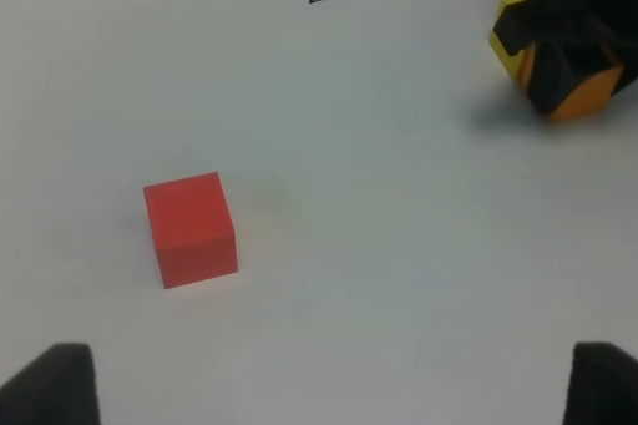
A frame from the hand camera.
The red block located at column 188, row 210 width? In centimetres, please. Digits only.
3.9
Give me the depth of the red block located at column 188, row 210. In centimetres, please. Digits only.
38.6
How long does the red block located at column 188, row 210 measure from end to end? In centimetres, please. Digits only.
5.4
